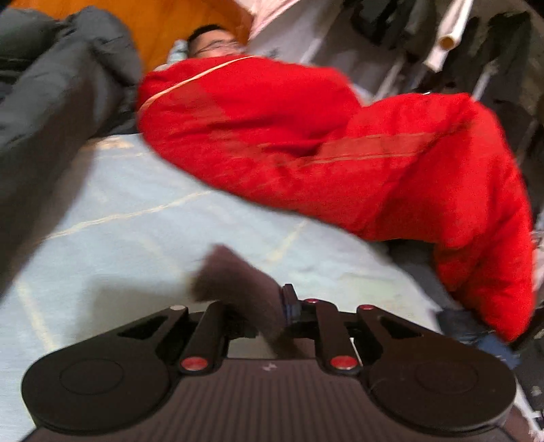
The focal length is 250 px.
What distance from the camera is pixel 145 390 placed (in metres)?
0.044

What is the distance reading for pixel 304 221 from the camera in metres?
0.505

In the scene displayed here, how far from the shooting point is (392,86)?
1777mm

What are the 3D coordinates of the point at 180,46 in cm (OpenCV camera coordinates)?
(-30.1, -61.4, 64.8)

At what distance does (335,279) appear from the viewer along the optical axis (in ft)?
1.265

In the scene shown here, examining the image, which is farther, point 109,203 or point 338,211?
point 338,211

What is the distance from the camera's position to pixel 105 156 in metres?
0.345

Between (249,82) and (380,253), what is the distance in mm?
491

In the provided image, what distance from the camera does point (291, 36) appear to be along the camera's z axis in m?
1.449

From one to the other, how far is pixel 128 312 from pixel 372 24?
2.045 m

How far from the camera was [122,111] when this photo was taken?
1.340ft

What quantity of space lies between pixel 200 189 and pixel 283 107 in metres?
0.223

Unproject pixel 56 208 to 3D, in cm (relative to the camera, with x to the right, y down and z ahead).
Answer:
(-23.7, -2.4, 20.7)

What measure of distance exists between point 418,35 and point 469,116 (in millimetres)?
1451

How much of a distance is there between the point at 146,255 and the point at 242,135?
11.58 inches

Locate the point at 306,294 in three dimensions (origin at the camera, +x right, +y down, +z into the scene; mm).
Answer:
(47, 83, 317)

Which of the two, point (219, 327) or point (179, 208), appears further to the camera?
point (179, 208)

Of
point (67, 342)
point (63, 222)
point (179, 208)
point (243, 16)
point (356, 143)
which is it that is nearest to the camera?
point (67, 342)

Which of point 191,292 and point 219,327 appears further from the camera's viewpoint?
point 191,292

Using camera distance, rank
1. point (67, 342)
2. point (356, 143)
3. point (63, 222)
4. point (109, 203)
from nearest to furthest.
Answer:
point (67, 342) < point (63, 222) < point (109, 203) < point (356, 143)

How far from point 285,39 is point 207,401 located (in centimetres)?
195.0

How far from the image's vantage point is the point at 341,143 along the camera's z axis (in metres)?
0.398

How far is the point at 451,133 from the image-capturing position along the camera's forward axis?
0.385 meters
